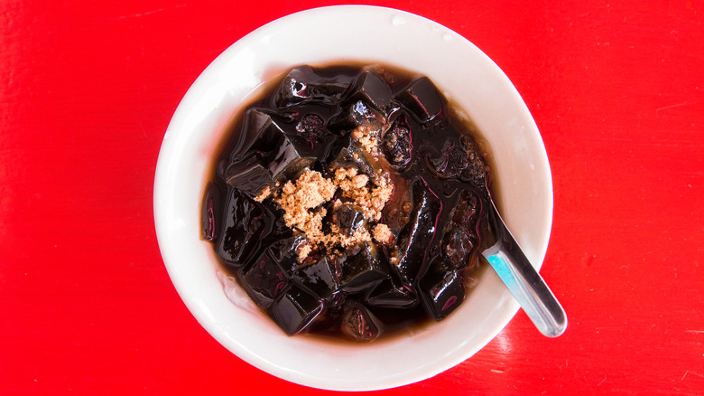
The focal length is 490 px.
Question: Estimate the camera's range to the bowl rim. [inches]
Answer: Around 7.3 in

Question: Checking: how far is the metal spoon from my camera right now in inches?
Answer: Around 7.3 in

Question: I need the width of the bowl rim. [inches]
Answer: Around 5.9 in

Question: Checking: how far is the white bowl at (322, 49) from the bowl rim at (199, 108) in inches?
Answer: Around 2.2 in

Question: Would you say the white bowl is wider than 10 in? (yes/no)
Answer: No

